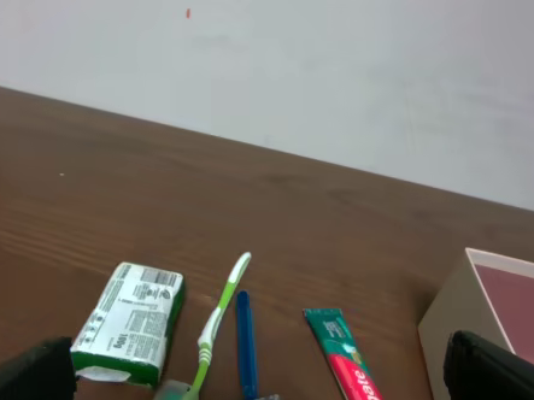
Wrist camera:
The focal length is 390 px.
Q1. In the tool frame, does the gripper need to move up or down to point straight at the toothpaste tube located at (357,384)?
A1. It's down.

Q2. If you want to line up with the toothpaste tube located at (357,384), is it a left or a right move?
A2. Right for the toothpaste tube located at (357,384).

